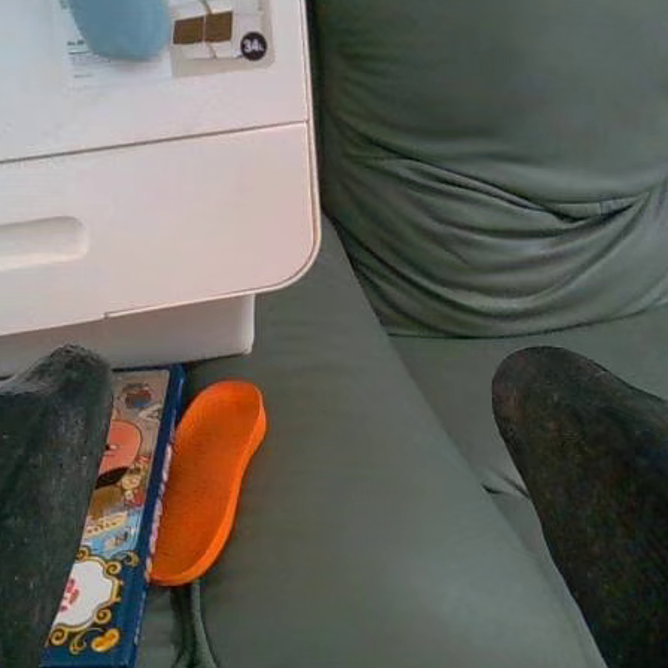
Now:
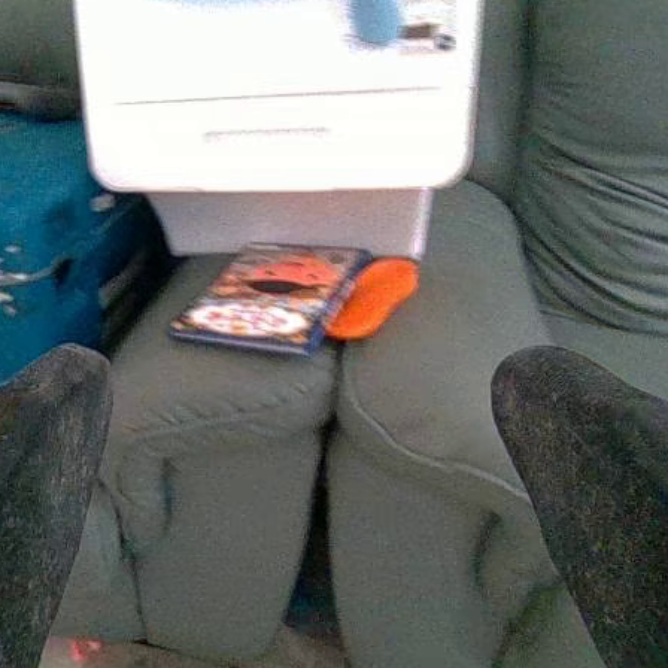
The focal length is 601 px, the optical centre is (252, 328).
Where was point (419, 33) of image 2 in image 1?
[207, 32]
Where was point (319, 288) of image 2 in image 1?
[123, 480]
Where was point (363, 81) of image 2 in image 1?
[120, 127]
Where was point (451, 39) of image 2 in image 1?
[260, 40]
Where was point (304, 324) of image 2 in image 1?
[110, 590]
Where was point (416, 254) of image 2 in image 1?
[247, 345]
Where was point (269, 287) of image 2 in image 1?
hidden
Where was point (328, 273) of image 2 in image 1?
[130, 437]
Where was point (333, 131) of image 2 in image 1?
[85, 221]
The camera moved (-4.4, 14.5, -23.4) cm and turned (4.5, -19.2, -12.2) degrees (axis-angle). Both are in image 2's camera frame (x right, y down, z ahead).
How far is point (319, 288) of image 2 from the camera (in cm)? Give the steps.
Match in image 1: (123, 480)
Lens distortion: small
Without the rotation = (123, 480) rotated by (-4.5, 19.2, 12.2) degrees = (290, 518)
Parallax in y = 518 - 288 = 230 px
Pixels from centre = 518 - 328 = 190 px
Depth = (focal length · move down - pixels from centre · move ahead) / parallax = (601 · 14.5 - 190 · (-23.4)) / 230 = (8714.5 - (-4446)) / 230 = 13160.5 / 230 = 57.2 cm
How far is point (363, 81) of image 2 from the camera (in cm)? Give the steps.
Match in image 1: (120, 127)
Lens distortion: small
Without the rotation = (120, 127) rotated by (-4.5, 19.2, 12.2) degrees = (362, 178)
Parallax in y = 178 - 81 = 97 px
Pixels from centre = 178 - 328 = -150 px
Depth = (focal length · move down - pixels from centre · move ahead) / parallax = (601 · 14.5 - (-150) · (-23.4)) / 97 = (8714.5 - 3510) / 97 = 5204.5 / 97 = 53.7 cm
